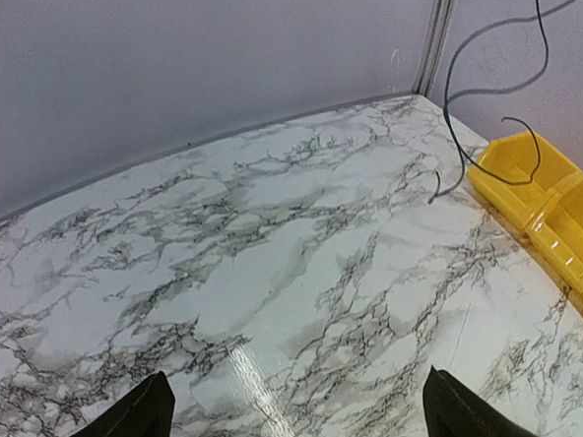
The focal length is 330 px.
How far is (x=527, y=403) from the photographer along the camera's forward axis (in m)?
0.244

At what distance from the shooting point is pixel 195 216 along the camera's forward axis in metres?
0.403

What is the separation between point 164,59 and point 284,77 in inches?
8.14

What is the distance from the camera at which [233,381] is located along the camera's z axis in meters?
0.271

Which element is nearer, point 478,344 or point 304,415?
point 304,415

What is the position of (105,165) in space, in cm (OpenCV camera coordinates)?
(-29.4, -8.4, 46.7)

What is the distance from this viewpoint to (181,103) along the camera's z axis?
1.553 feet

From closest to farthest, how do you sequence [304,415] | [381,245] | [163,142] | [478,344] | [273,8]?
[304,415]
[478,344]
[381,245]
[273,8]
[163,142]

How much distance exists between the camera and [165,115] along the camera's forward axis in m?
0.472

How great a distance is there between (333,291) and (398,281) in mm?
75

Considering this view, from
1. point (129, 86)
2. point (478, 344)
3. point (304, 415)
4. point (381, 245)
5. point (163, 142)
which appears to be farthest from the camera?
point (163, 142)

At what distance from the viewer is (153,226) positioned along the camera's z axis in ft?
1.276

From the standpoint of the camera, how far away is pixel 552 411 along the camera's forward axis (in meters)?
0.232

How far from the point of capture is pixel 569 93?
415mm

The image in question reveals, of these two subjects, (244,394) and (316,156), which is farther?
(316,156)

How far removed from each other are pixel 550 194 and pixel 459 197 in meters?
0.137

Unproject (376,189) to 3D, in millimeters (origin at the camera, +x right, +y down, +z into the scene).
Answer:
(117, -40, 447)

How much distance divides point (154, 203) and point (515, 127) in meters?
0.662

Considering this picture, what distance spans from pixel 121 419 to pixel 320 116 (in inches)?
22.44

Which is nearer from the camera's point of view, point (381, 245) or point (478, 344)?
point (478, 344)

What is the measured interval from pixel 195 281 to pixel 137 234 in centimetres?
10.7

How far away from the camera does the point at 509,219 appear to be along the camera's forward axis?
1.319ft

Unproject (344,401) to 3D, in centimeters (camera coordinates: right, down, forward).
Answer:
(4.6, 16.1, 26.1)
